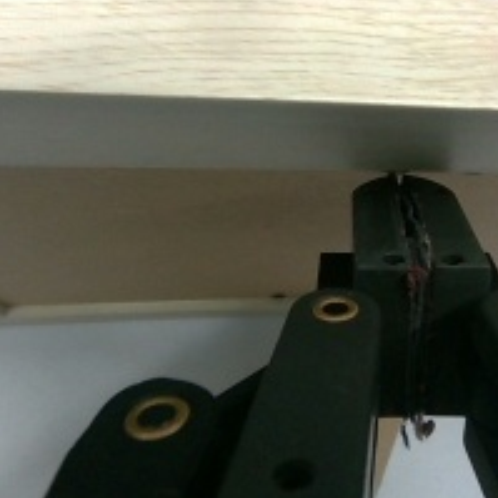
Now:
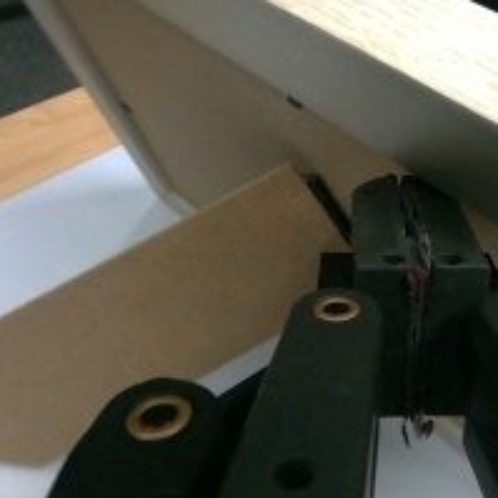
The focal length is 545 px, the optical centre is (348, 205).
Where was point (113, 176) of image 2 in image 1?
hidden
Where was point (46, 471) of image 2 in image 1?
[83, 408]
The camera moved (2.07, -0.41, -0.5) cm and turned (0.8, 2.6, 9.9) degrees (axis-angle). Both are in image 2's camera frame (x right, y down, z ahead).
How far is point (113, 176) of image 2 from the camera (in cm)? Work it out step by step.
In image 1: hidden, so can't triangulate
Depth ~ 32.6 cm
